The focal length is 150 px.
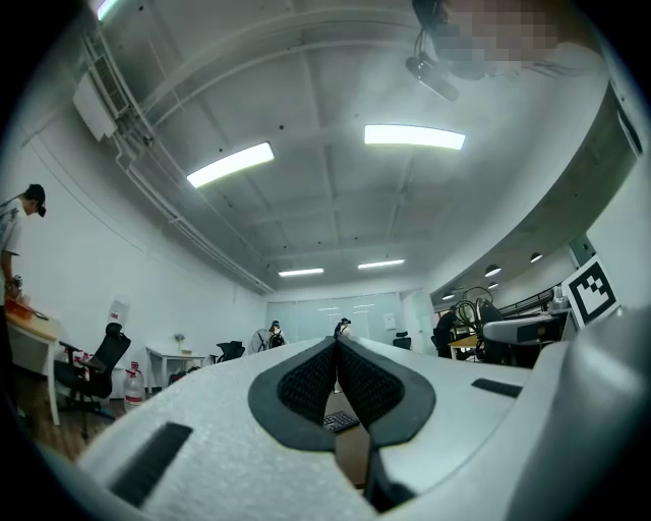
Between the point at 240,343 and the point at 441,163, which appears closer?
the point at 441,163

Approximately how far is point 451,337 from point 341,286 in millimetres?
3260

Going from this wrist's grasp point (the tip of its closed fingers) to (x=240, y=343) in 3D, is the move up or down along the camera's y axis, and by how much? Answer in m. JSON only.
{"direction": "down", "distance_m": 1.929}

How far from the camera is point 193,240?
7.415ft

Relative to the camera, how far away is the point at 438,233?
12.653 feet

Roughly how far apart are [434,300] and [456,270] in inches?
143.97

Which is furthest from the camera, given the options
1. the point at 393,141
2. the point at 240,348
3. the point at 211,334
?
the point at 240,348

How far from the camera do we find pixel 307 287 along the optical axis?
495.6 centimetres

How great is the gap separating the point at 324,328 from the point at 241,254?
124.52 inches

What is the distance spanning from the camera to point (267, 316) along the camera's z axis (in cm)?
459.7

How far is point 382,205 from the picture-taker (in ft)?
10.296

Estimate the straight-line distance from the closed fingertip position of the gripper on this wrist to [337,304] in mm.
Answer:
4641

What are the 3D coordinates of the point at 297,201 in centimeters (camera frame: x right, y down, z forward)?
(-69.6, -125.5, 310.6)

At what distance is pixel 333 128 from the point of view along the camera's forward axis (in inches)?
70.65

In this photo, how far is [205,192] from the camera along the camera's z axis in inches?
97.78

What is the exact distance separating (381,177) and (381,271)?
3062 mm

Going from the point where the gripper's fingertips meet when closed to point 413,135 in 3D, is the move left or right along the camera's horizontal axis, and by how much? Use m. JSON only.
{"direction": "right", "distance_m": 0.810}

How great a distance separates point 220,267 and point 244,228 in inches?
44.97

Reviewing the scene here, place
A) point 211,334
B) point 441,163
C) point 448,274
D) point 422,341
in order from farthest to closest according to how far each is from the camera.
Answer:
point 422,341 > point 448,274 > point 211,334 > point 441,163

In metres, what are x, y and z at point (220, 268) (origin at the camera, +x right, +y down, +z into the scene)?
(-2.709, 0.174, 3.319)

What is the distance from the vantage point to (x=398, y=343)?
342.6 centimetres

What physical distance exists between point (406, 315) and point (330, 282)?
114.81 inches

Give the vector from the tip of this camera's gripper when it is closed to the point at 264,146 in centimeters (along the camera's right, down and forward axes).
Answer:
(-65.3, -119.0, 113.5)

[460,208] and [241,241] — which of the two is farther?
[241,241]

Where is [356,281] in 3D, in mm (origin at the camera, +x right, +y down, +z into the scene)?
(836, 652, 4860)

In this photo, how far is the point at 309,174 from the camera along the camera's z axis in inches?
99.50
